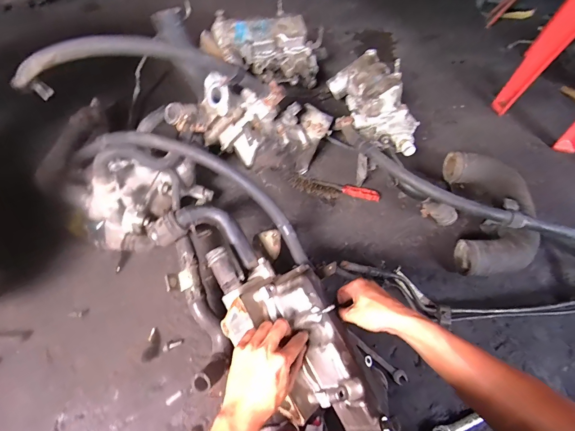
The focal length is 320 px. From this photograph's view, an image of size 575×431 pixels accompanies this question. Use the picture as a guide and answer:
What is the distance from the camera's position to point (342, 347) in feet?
1.49

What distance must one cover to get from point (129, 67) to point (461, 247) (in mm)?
986

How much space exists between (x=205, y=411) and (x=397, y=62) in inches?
32.59

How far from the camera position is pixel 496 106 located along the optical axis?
107.9cm

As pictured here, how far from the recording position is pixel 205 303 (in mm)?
595

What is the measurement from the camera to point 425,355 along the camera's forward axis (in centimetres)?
42.5

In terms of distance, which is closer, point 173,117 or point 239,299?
point 239,299

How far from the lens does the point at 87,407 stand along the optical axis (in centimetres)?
55.2

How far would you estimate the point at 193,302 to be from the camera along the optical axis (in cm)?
58.2

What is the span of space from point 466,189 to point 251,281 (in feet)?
2.08

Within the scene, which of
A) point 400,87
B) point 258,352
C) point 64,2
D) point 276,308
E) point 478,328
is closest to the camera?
point 258,352

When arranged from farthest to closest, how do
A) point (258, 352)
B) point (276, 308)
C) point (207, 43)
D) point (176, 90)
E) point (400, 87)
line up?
1. point (176, 90)
2. point (400, 87)
3. point (207, 43)
4. point (276, 308)
5. point (258, 352)

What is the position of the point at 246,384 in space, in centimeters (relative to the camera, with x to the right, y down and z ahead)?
(-5.1, 21.1, 40.1)

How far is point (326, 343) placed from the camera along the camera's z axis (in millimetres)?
460

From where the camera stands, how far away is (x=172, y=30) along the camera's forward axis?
0.75 m

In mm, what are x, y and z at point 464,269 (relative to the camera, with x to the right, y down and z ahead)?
(403, 123, 730)

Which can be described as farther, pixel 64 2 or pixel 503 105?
pixel 64 2

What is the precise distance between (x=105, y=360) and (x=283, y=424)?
1.128 ft

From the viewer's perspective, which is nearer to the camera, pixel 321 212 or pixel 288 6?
pixel 321 212

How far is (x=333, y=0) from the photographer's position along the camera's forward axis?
1314 mm

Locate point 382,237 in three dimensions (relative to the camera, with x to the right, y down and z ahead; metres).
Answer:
(0.223, 0.051, 0.755)

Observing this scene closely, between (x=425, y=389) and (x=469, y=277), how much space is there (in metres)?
0.27

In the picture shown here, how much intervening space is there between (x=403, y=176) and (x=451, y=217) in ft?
0.59
